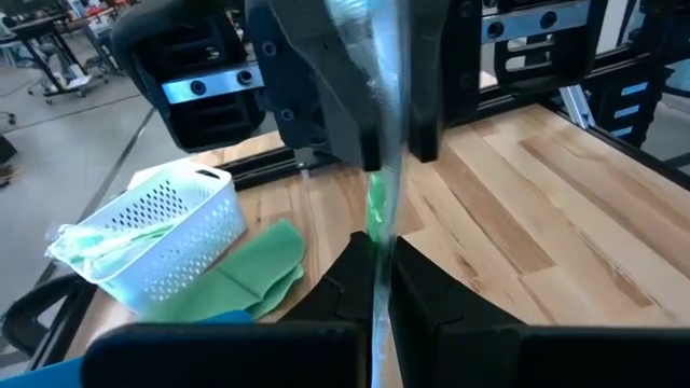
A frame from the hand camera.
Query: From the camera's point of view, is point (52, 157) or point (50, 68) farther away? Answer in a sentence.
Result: Of the two, point (50, 68) and point (52, 157), the farther is point (50, 68).
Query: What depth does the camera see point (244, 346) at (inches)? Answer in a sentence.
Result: Along the camera's viewing axis, point (244, 346) is 1.3 in out.
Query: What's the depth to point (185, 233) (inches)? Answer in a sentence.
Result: From the viewpoint of this photo, point (185, 233) is 15.9 in away.
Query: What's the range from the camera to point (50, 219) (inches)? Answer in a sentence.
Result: The camera depth at point (50, 219) is 98.0 in.
